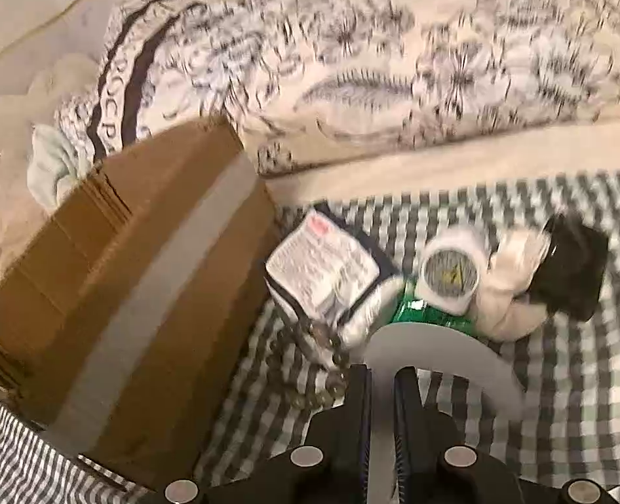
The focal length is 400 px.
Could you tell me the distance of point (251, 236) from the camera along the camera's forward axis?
0.34 meters

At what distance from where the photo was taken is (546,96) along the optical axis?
0.35 metres

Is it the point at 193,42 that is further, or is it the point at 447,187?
the point at 193,42

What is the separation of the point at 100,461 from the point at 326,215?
0.24 meters

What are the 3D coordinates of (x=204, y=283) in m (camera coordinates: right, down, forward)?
(-0.077, 0.022, 0.286)

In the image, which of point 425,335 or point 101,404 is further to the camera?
point 101,404

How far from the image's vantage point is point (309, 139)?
1.514 feet

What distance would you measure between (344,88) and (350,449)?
16.04 inches

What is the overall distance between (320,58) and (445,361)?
39.7cm

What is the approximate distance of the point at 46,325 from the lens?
364 millimetres

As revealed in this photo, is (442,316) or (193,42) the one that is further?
(193,42)

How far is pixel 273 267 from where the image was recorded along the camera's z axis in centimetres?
33.7

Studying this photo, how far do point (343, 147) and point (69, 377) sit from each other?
1.221 ft

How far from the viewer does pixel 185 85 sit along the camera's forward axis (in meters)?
0.50

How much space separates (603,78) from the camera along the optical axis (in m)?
0.32

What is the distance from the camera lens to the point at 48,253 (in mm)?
379

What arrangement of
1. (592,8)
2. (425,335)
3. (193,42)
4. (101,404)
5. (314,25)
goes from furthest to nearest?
1. (193,42)
2. (314,25)
3. (592,8)
4. (101,404)
5. (425,335)

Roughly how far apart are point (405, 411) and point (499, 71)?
1.264ft

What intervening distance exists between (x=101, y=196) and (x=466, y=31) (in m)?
0.46

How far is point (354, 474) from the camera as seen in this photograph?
7.4 centimetres

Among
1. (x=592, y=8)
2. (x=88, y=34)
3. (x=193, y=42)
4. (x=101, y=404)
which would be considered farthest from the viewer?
(x=88, y=34)

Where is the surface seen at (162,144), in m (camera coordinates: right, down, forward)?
(-0.148, -0.106, 0.373)

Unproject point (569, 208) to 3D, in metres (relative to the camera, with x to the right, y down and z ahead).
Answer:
(0.205, -0.038, 0.275)
